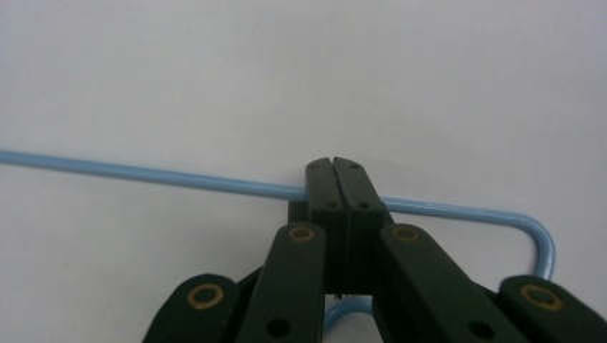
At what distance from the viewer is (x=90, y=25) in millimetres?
134

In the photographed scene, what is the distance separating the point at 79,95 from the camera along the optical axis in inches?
5.00

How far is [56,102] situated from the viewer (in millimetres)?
127

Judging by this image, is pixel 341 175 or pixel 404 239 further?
pixel 341 175

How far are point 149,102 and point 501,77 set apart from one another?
0.456 feet

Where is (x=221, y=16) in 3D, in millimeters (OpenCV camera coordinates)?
(-35, -66, 132)

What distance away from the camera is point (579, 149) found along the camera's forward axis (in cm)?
11.1

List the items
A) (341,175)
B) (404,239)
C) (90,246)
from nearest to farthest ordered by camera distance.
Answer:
(404,239) → (341,175) → (90,246)

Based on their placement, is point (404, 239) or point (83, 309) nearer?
point (404, 239)

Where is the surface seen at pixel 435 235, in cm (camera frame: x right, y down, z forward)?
(4.6, 2.2, 10.7)

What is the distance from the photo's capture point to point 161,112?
123 millimetres

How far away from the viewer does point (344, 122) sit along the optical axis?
0.389 ft

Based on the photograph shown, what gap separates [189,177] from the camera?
0.12 metres

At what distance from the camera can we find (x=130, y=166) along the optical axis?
11.9 centimetres

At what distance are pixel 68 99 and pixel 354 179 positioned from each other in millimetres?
122

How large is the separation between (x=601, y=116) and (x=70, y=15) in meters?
0.22

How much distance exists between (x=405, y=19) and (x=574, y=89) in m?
0.07
